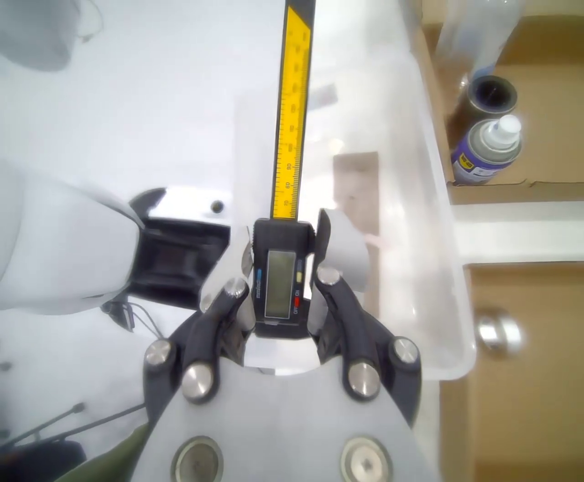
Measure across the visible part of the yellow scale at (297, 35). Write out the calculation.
Real size ≈ 1.4 cm
Edge pixels: (279, 108), (305, 110)
Size in the image = √((305 - 279)² + (110 - 108)²) = 26 px
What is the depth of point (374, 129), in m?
0.301
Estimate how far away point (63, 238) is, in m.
0.302
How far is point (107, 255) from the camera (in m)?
0.375
